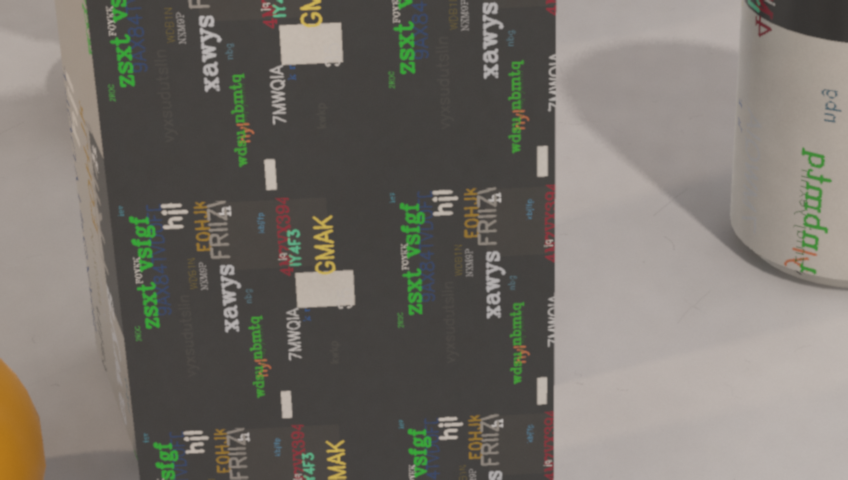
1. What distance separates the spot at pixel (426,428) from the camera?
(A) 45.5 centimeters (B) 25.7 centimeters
(A) 45.5 centimeters
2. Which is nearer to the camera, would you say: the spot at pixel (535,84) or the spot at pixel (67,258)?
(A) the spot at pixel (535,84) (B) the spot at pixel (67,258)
(A) the spot at pixel (535,84)
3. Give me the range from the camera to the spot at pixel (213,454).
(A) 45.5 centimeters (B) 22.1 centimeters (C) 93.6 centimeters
(A) 45.5 centimeters
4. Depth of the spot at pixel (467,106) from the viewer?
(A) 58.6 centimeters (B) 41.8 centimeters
(B) 41.8 centimeters
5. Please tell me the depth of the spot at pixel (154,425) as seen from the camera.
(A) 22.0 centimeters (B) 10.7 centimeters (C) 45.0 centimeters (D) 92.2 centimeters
(C) 45.0 centimeters
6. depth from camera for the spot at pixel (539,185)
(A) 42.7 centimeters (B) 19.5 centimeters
(A) 42.7 centimeters
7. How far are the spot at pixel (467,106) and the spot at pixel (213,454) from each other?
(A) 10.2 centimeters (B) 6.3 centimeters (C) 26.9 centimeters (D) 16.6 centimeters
(A) 10.2 centimeters
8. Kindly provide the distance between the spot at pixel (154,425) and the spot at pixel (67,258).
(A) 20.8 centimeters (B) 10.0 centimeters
(A) 20.8 centimeters
